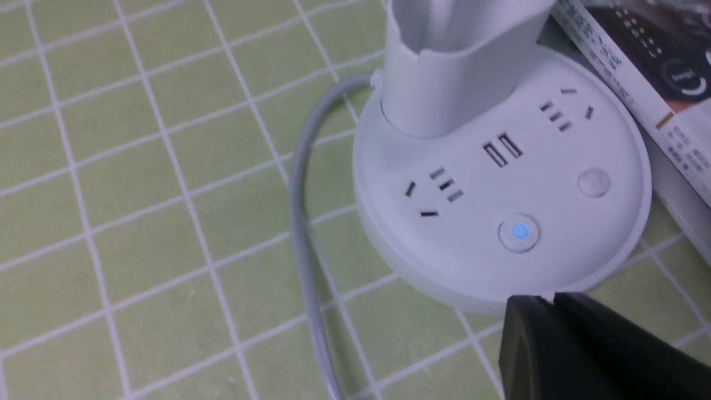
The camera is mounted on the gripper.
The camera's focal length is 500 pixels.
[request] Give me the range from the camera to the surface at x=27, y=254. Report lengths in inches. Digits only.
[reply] 9.3
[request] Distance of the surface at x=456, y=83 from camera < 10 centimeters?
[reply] nope
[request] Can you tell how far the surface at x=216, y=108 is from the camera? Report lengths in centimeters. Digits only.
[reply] 26.8
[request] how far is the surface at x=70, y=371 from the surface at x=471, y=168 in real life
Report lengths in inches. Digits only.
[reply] 7.6
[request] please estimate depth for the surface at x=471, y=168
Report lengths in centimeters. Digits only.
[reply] 22.1
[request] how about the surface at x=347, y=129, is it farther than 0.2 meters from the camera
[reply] yep
